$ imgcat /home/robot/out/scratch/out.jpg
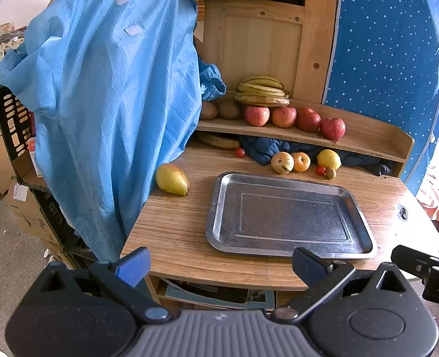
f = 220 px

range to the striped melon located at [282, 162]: 48.1 centimetres
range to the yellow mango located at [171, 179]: 39.4 centimetres
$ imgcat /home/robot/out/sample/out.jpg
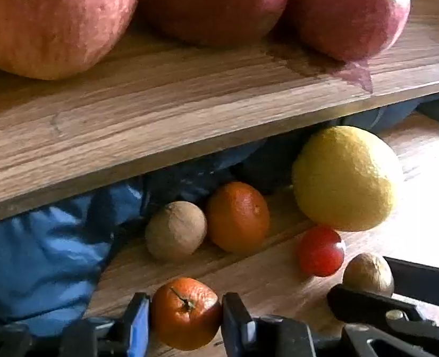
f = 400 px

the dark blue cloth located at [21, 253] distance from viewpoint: 12.8 centimetres
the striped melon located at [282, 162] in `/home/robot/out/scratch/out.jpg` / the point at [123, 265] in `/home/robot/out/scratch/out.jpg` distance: 43.7 centimetres
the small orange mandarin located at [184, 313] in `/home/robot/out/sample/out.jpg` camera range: 13.1 centimetres
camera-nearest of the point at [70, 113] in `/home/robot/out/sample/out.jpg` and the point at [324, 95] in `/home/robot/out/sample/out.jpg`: the point at [70, 113] in `/home/robot/out/sample/out.jpg`
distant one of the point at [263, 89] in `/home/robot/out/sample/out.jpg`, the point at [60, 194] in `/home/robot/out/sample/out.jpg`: the point at [263, 89] in `/home/robot/out/sample/out.jpg`
